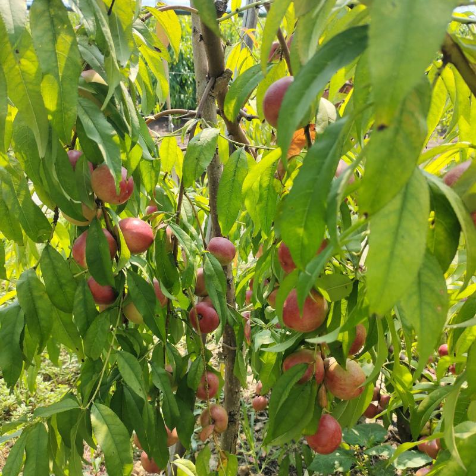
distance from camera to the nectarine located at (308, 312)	94 cm.
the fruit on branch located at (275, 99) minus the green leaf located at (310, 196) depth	21 cm.
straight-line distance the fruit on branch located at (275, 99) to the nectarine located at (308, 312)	27 cm.
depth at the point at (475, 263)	68 cm.
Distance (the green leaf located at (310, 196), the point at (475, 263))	17 cm.
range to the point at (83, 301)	105 cm.
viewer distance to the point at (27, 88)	78 cm.
